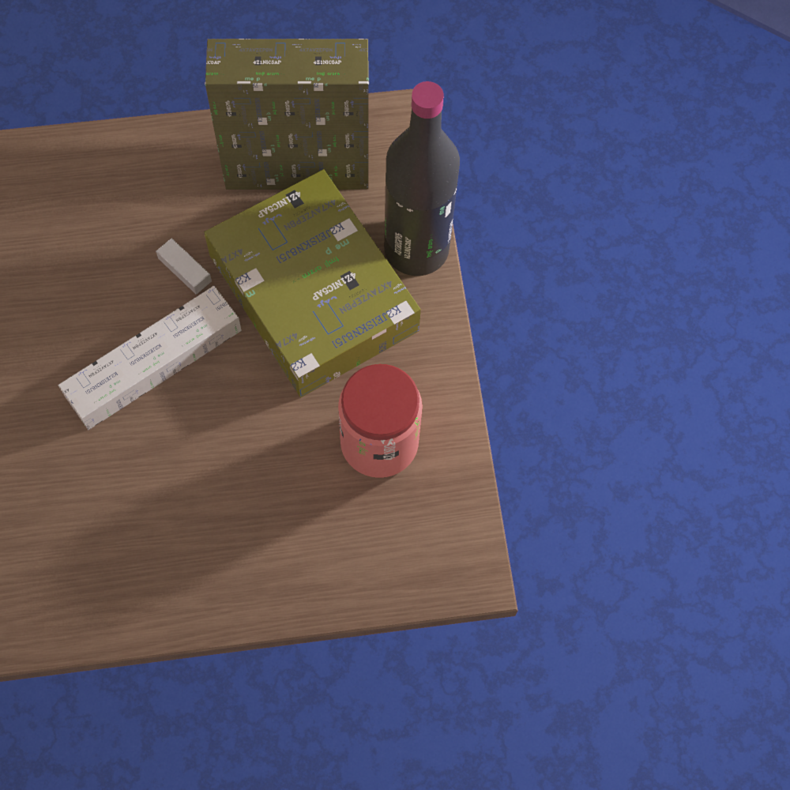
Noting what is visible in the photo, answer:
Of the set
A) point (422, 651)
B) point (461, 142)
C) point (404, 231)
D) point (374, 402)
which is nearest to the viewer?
point (374, 402)

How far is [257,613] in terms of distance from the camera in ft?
4.387

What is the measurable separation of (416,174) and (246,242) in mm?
235

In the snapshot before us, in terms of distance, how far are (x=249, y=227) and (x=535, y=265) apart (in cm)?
110.2

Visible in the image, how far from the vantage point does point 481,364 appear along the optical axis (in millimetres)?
2373

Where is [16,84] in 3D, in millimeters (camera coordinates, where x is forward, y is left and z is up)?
(2580, 755, 621)

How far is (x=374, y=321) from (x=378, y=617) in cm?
31.6

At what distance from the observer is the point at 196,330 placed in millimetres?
1414

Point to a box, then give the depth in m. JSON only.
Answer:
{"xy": [150, 357], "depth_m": 1.401}

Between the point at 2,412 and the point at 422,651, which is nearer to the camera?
the point at 2,412

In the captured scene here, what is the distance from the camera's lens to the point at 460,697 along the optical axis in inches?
84.61

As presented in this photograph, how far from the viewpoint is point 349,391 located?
1.292 meters

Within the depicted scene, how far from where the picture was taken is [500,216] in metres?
2.489

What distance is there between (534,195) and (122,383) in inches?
51.46

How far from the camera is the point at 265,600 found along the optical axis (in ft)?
4.404

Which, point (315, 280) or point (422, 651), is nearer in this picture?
point (315, 280)

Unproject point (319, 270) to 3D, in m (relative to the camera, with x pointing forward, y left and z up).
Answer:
(1.419, 0.083, 0.137)

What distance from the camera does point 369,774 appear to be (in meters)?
2.101
